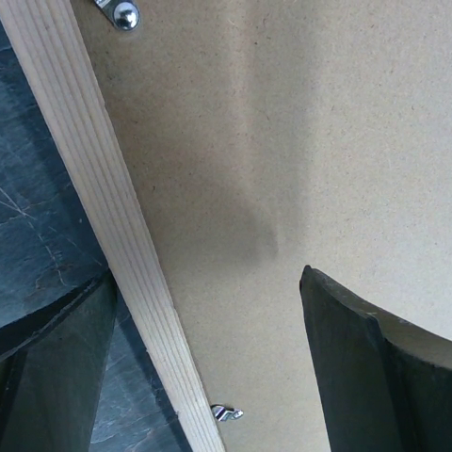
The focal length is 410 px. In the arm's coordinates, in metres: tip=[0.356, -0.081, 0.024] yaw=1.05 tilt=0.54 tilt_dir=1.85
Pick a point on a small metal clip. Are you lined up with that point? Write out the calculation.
Small metal clip: at (126, 24)
Going straight down, the gripper lands at: (201, 266)
Gap right in the image ≈ -0.021 m
Gap up in the image ≈ 0.083 m
Image right, in the arm's axes = (cos(yaw), sin(yaw)) = (cos(1.05), sin(1.05)) = (0.498, 0.867)
Image up, in the arm's axes = (-sin(yaw), cos(yaw)) = (-0.867, 0.498)
Move = gap right × image right + gap up × image up = -0.021 × (0.498, 0.867) + 0.083 × (-0.867, 0.498) = (-0.082, 0.023) m
Goal = tip + move = (0.356, -0.081) + (-0.082, 0.023) = (0.274, -0.058) m
Length of the move = √((-0.082)² + 0.023²) = 0.085 m
Lined up (within 0.02 m)? 0.085 ≥ 0.02, so no
